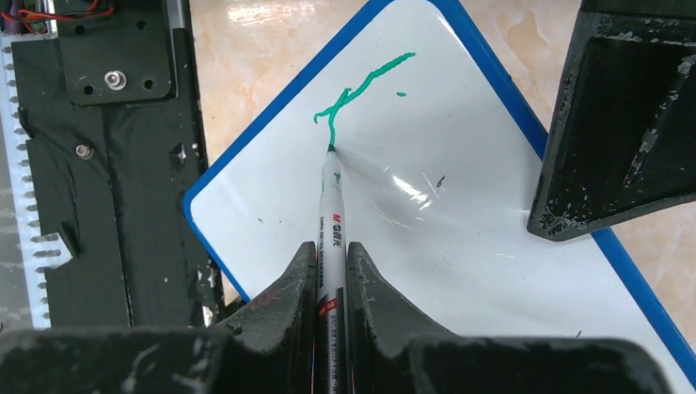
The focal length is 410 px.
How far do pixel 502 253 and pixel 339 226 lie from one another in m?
0.075

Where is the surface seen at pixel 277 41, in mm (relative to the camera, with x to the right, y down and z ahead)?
(-50, -111, 290)

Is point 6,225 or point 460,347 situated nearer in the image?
point 460,347

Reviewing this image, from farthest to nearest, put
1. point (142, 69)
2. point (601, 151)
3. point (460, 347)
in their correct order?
point (142, 69)
point (601, 151)
point (460, 347)

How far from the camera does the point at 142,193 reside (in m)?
0.285

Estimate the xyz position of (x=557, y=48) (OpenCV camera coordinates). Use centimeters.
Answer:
(15.8, -11.2, 30.5)

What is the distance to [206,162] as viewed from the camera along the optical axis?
0.292 meters

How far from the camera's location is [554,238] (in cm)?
14.8

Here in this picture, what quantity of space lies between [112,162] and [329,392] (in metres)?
0.262

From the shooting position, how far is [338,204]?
15.0cm

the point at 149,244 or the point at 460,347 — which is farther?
the point at 149,244

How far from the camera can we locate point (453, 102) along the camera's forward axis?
0.500ft

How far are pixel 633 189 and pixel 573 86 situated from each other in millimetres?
40

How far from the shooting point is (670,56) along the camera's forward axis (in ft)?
0.302

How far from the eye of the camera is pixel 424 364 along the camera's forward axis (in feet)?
0.106

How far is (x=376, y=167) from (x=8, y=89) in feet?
0.876

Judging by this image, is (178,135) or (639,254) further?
(639,254)

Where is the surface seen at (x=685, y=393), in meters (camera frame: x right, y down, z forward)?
(0.123, 0.072, 0.148)

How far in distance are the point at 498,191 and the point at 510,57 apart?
18.7 cm

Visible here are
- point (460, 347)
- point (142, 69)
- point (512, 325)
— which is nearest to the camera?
point (460, 347)

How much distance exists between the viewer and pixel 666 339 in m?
0.147

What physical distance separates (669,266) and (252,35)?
36.9cm

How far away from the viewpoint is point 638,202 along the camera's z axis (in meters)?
0.123
